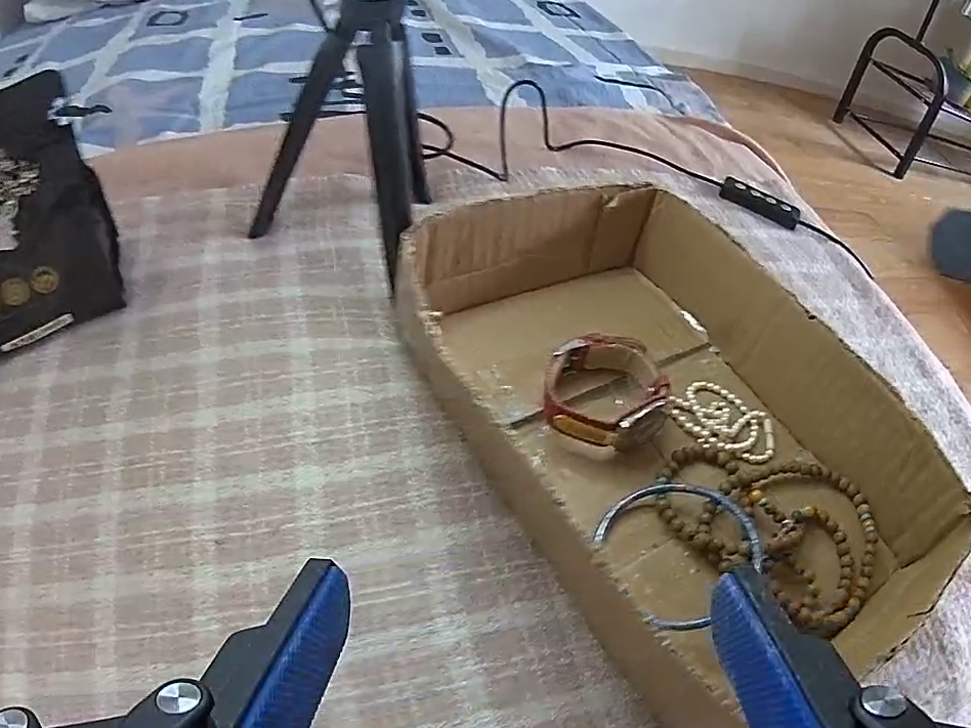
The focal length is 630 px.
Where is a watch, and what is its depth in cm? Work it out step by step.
Position in the image: (593, 435)
Edges: (543, 386), (667, 407)
Apparent span = √((667 - 543)² + (407 - 386)²) = 126 px
Physical span ≈ 6.1 cm
Distance from the camera = focal length · physical span / apparent span = 630 · 6.1 / 126 = 30.5 cm
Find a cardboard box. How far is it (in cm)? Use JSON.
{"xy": [497, 283], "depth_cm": 33.7}
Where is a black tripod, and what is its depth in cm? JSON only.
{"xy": [371, 1], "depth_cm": 23.4}
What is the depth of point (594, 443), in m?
0.283
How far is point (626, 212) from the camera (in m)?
0.349
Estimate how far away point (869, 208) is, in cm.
130.2
